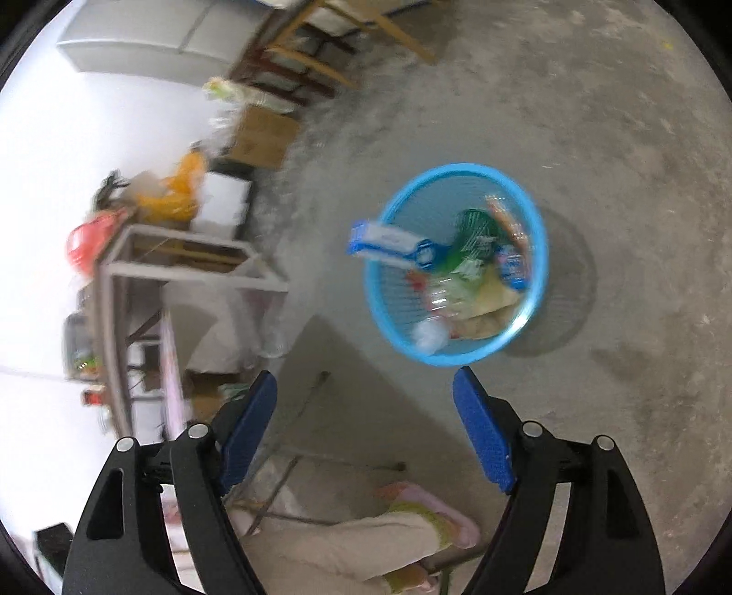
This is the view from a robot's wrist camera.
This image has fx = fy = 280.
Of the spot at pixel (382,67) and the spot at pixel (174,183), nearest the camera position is the spot at pixel (382,67).
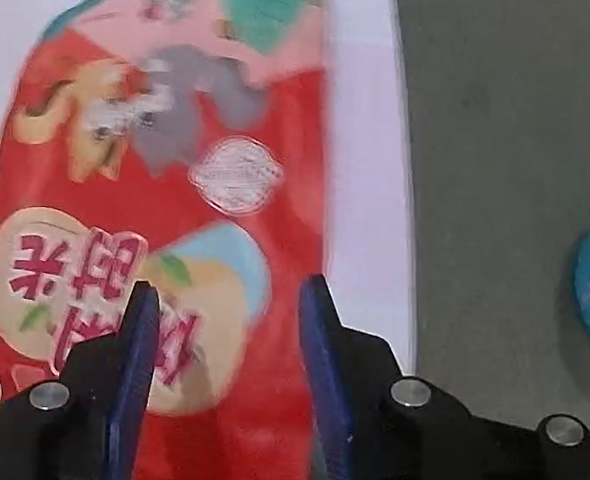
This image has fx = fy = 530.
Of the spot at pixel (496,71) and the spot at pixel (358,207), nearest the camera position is the spot at pixel (358,207).
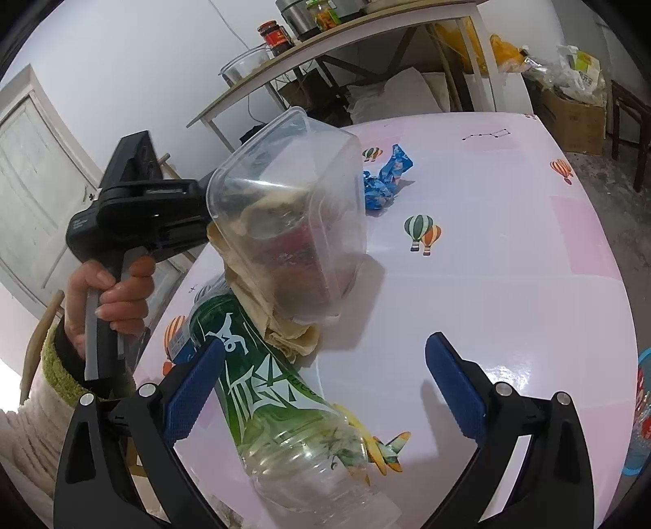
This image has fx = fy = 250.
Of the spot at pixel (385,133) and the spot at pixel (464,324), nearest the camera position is the spot at pixel (464,324).
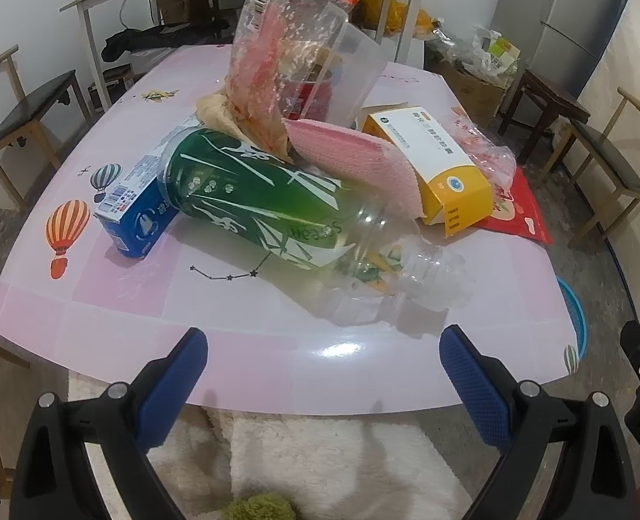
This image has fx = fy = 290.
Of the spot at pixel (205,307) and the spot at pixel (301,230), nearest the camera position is the spot at pixel (301,230).
